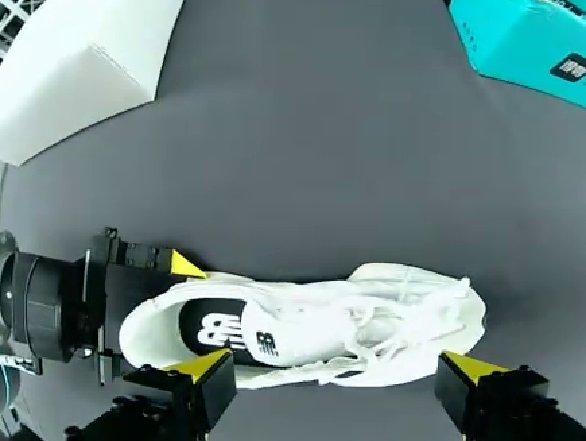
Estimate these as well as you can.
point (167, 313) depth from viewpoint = 20.9 cm
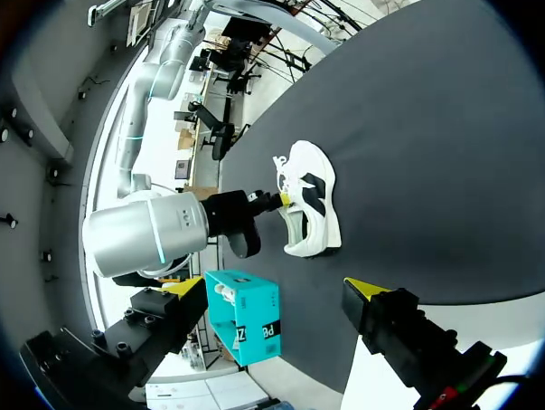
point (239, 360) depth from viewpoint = 47.6 cm
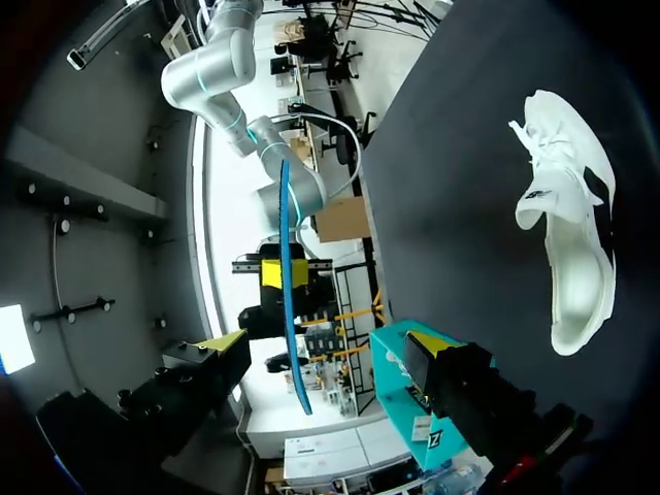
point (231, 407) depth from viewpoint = 265.9 cm
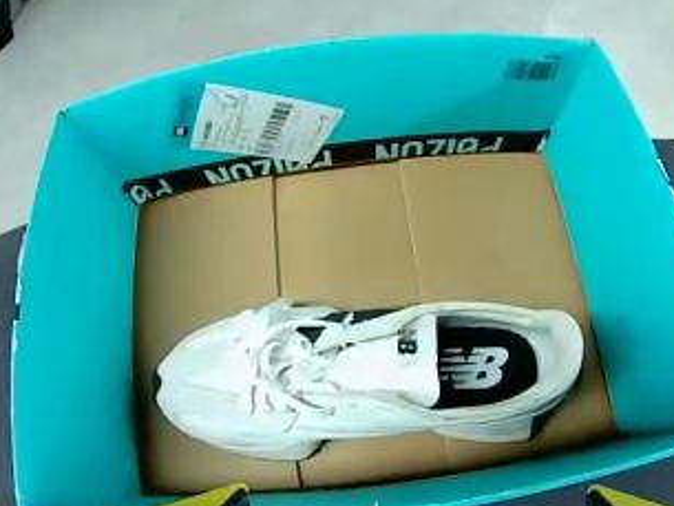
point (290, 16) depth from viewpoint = 173.0 cm
